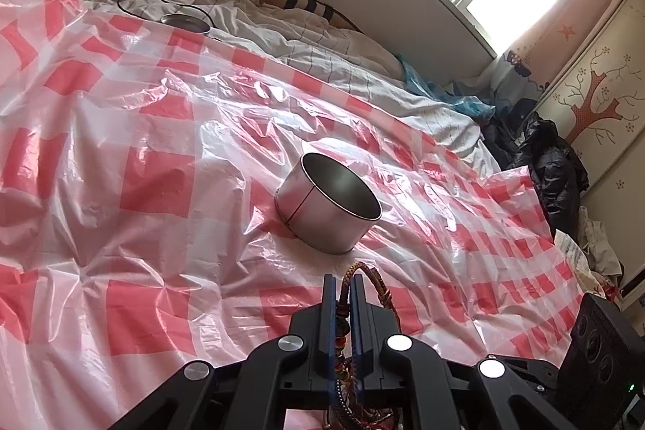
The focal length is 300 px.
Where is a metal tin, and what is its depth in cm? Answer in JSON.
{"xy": [324, 203], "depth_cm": 25.9}
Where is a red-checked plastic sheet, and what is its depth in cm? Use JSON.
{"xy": [120, 154], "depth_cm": 18.1}
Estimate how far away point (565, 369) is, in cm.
15.5
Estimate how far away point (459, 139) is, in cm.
95.1
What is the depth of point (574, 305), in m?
0.55
